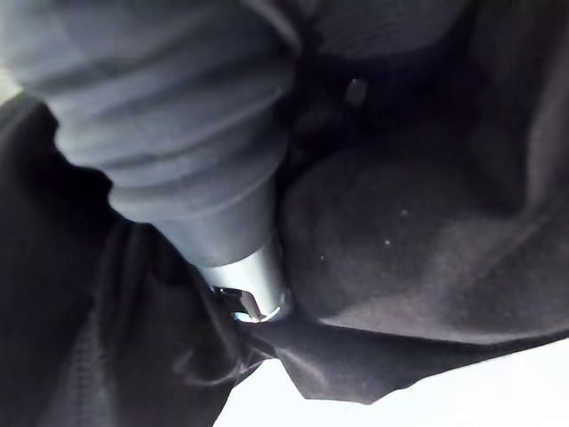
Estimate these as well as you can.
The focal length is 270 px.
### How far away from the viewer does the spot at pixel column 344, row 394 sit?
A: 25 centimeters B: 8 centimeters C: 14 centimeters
B: 8 centimeters

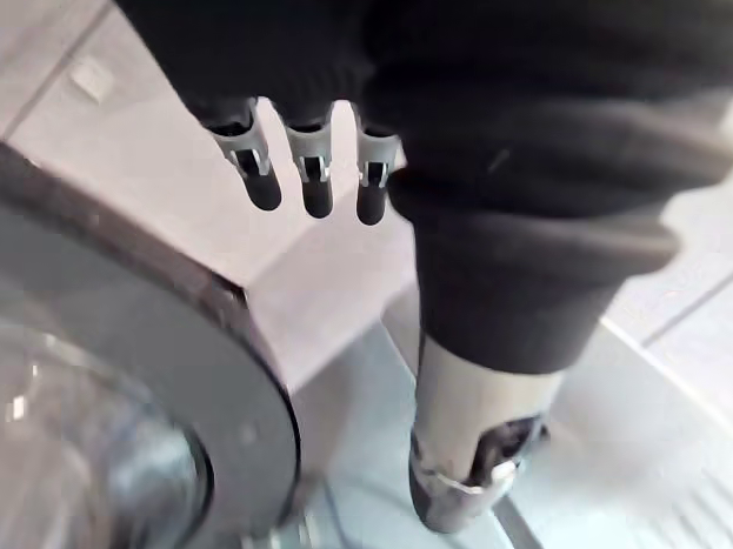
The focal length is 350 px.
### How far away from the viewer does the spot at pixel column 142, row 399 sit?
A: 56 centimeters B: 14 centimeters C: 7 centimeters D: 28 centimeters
B: 14 centimeters

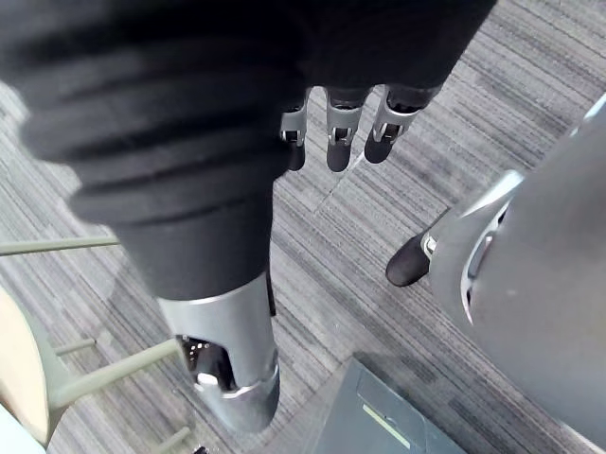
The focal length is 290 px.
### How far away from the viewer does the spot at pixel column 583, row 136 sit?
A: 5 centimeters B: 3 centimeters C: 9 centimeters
C: 9 centimeters

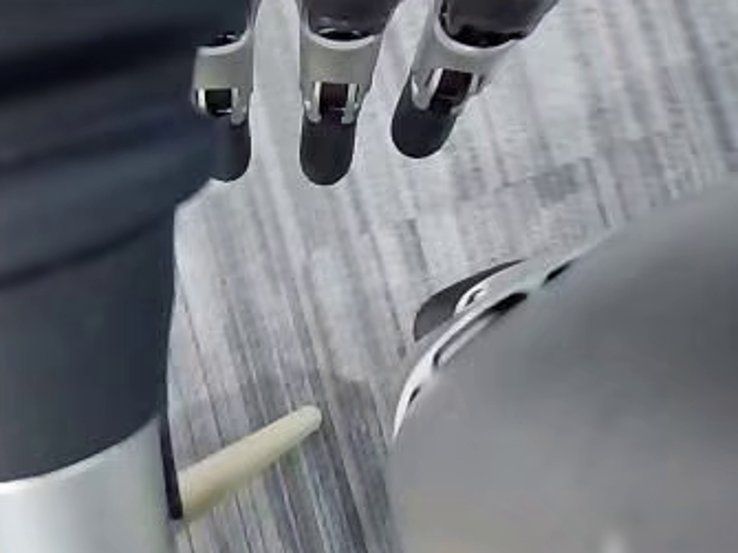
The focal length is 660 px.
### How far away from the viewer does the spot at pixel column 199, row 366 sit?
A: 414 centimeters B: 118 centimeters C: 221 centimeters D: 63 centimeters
D: 63 centimeters

